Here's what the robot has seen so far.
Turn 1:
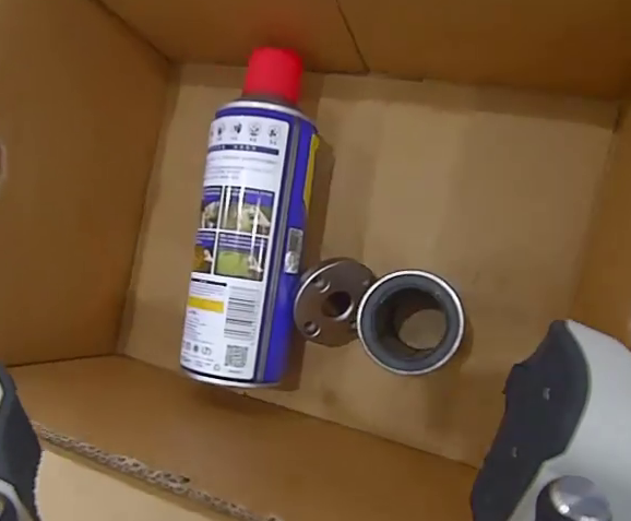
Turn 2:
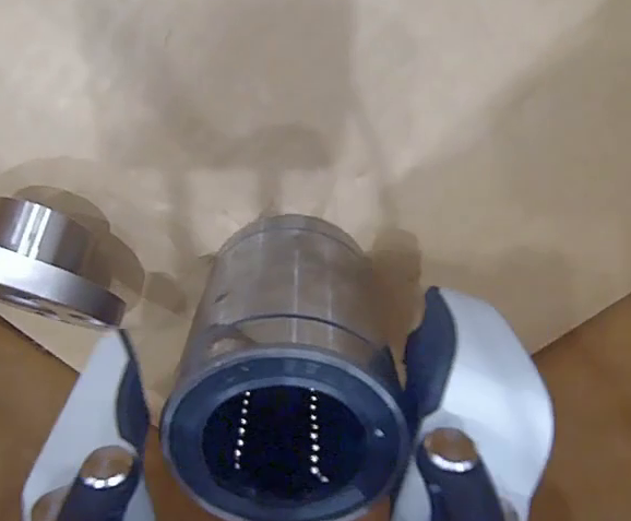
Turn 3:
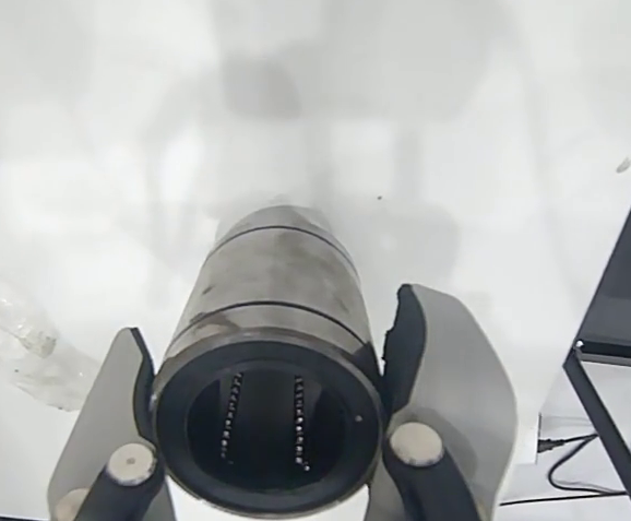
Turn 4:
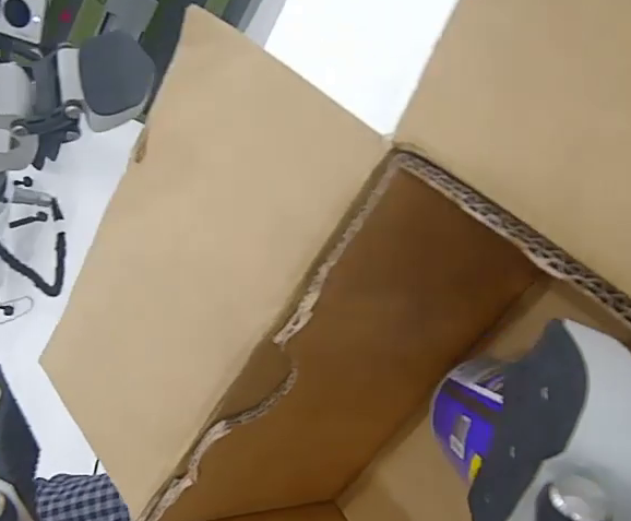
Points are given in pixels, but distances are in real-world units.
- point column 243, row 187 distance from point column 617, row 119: 13.9 cm
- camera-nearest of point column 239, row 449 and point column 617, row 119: point column 617, row 119
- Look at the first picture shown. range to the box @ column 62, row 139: 30.0 cm
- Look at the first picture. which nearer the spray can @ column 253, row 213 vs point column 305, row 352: the spray can @ column 253, row 213
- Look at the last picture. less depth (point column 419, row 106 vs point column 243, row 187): point column 419, row 106
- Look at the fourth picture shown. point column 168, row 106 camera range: 24.8 cm
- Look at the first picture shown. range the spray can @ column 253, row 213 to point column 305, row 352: 10.4 cm
